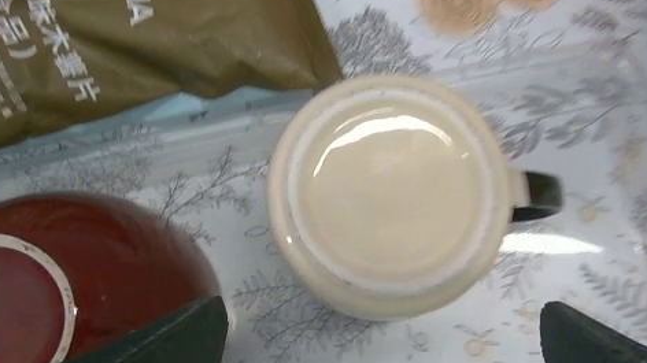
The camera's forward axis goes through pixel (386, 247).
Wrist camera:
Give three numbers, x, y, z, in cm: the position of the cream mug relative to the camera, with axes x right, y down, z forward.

-0.1, -1.7, 17.5

